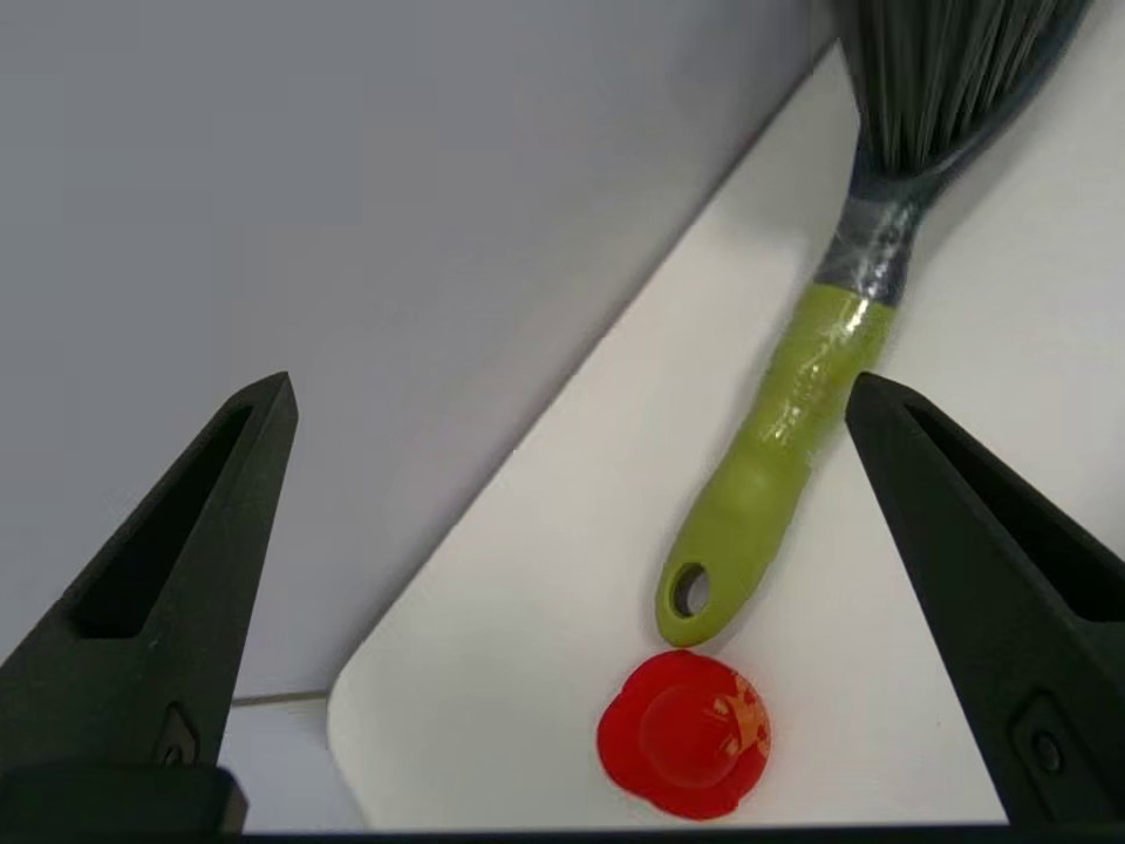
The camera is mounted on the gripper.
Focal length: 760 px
wondering how long the brush handle is
Round it.
12 centimeters
how far away is the brush handle from the camera in this shot
Round it.
23 centimeters
